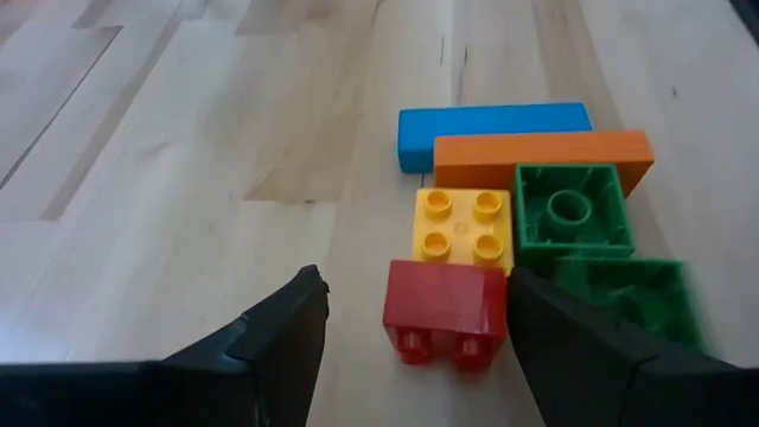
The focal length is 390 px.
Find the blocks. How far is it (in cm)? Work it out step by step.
Location: (504, 225)
Endpoints: (413, 227), (511, 232)
Span in pixels = sqrt((511 - 413)**2 + (232 - 227)**2) = 98 px
True span ~ 3.1 cm
Depth = focal length * true span / span in pixels = 390 * 3.1 / 98 = 12.3 cm
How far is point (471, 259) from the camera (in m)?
0.118
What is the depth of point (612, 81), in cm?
17.8
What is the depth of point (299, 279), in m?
0.096
